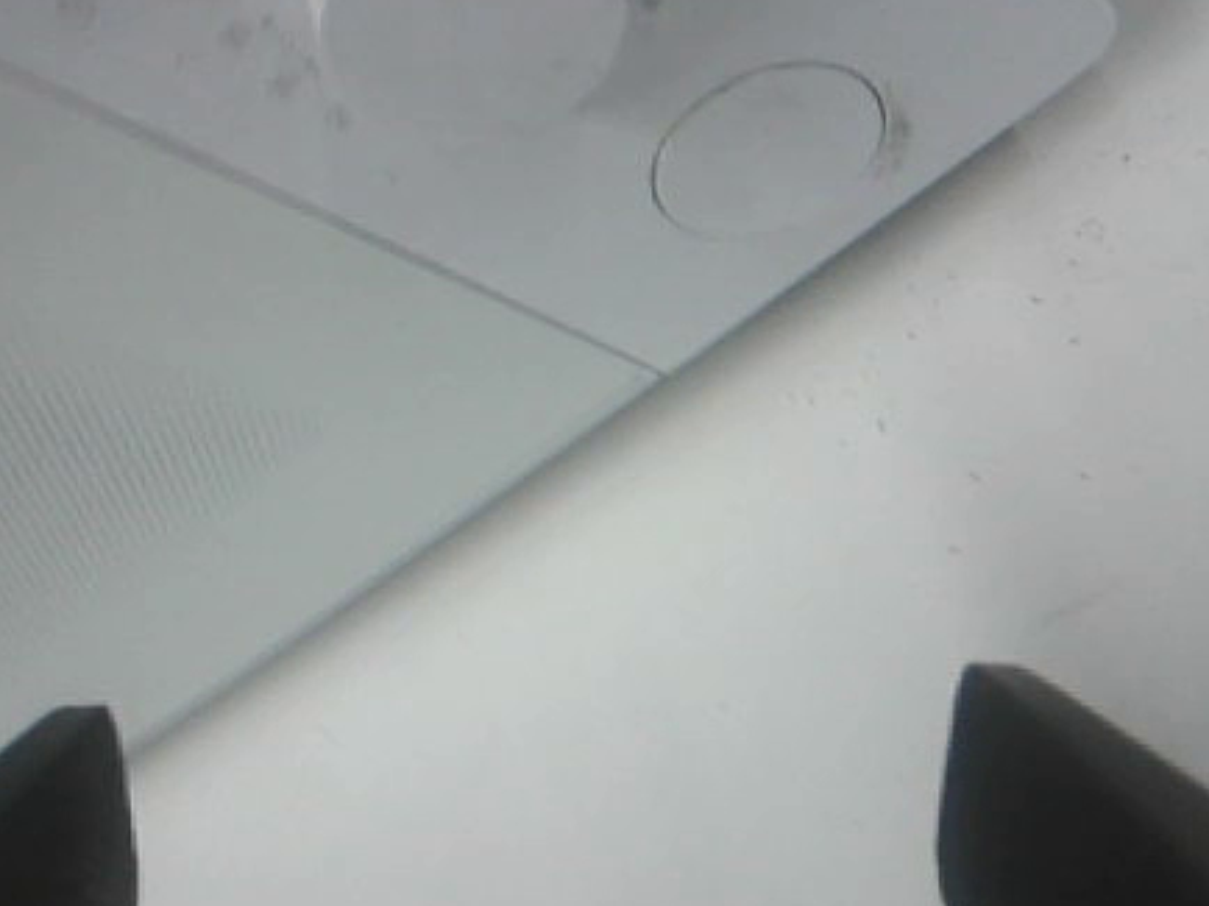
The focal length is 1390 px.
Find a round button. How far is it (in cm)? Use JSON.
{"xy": [767, 149], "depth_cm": 20.8}
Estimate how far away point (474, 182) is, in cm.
20.5
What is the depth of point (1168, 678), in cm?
18.5
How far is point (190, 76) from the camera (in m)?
0.184
